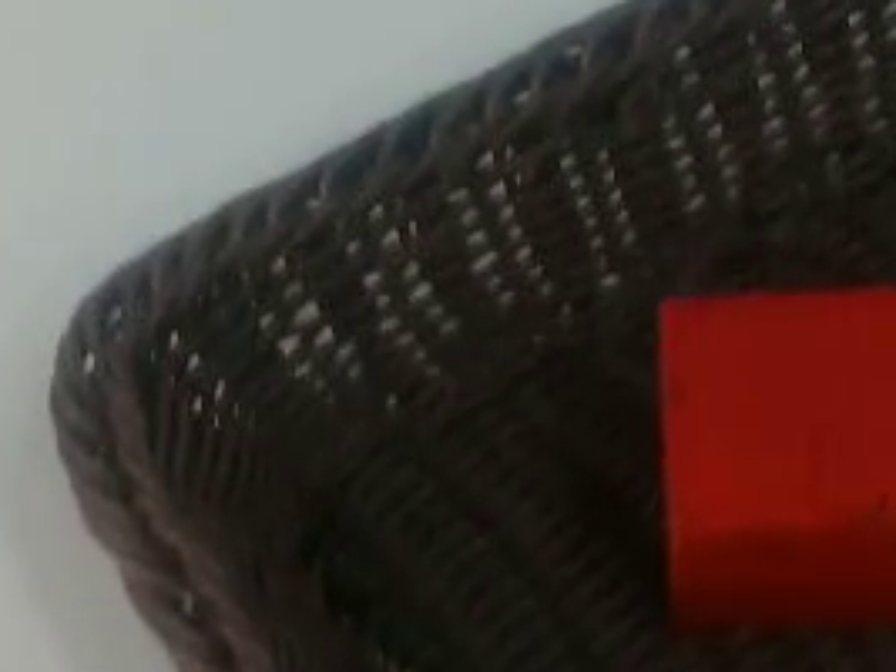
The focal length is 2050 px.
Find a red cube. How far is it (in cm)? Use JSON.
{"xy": [793, 458], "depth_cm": 36.4}
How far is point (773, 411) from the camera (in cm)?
36.8
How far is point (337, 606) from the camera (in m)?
0.409
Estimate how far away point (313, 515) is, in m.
0.419
